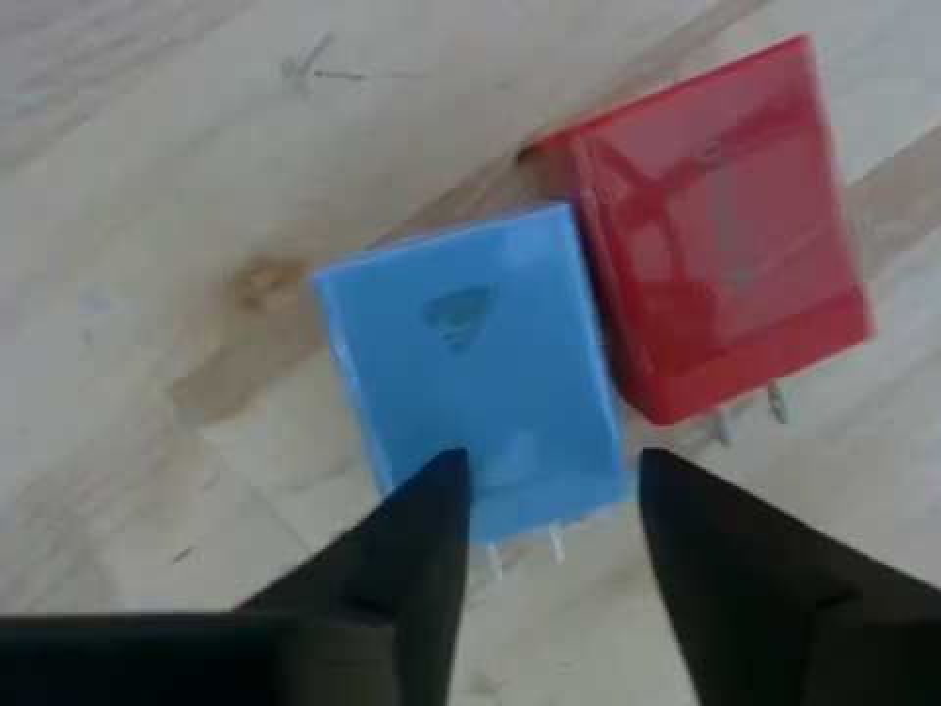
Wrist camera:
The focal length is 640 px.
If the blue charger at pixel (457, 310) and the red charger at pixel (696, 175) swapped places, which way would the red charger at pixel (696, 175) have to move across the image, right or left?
Left.
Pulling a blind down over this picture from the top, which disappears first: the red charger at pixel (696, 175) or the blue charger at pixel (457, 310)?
The red charger.
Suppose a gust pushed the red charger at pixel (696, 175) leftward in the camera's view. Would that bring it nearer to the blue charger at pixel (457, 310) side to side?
Yes.
